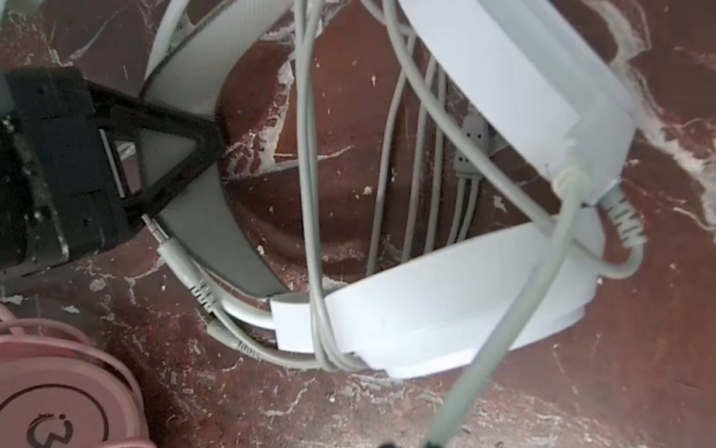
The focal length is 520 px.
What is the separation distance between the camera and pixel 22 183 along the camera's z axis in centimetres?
20.5

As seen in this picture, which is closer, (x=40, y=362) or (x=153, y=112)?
(x=153, y=112)

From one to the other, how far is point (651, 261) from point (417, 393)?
12.1 centimetres

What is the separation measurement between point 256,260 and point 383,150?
8.3 cm

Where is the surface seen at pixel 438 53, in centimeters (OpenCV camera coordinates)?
(2.5, -5.0, 15.7)

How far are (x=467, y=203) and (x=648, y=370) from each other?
0.100 m

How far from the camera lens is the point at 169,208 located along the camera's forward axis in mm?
261

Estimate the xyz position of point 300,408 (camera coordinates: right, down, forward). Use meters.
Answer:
(-0.028, 0.088, 0.288)

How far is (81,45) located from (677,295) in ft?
1.163

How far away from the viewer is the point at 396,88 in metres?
0.249

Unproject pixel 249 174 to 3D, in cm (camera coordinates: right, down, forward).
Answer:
(-5.7, -2.7, 29.0)

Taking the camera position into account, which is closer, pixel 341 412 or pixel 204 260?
pixel 204 260

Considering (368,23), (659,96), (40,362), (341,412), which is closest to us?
(659,96)

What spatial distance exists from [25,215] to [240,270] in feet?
0.293

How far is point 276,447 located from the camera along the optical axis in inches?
11.66

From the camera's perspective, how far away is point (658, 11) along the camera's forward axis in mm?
197

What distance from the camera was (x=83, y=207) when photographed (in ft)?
0.649

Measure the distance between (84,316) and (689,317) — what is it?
1.102 ft

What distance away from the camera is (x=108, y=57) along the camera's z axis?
327mm

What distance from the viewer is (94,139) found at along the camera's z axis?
20.2 cm

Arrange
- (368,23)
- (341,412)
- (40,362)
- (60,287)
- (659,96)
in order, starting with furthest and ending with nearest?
(60,287) → (40,362) → (341,412) → (368,23) → (659,96)

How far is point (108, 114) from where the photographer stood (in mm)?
234
